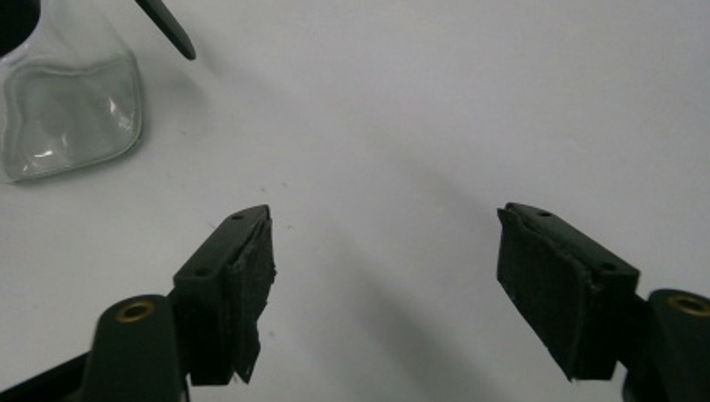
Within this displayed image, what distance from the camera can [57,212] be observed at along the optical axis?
0.169 meters

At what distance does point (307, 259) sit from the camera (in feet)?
0.533

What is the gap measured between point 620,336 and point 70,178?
21.7 centimetres

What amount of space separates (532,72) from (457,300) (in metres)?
0.127

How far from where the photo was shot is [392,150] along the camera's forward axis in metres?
0.181

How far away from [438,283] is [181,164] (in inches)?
5.23

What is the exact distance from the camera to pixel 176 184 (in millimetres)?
175

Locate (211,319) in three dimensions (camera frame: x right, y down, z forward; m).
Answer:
(-0.026, 0.021, 0.065)

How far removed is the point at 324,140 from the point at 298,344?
3.73 inches

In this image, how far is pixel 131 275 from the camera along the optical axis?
0.160m

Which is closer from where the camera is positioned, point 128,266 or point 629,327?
point 629,327

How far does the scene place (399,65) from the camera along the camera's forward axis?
7.81 inches

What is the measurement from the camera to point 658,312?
0.062 metres

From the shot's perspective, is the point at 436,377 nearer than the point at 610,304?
No

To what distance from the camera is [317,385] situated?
145 millimetres

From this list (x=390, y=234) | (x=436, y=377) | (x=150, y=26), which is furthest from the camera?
(x=150, y=26)

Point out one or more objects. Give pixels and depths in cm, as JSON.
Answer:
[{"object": "jar", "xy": [67, 108], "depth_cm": 18.6}]

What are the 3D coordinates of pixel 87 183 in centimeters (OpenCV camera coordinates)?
(-12.7, -0.9, 17.5)
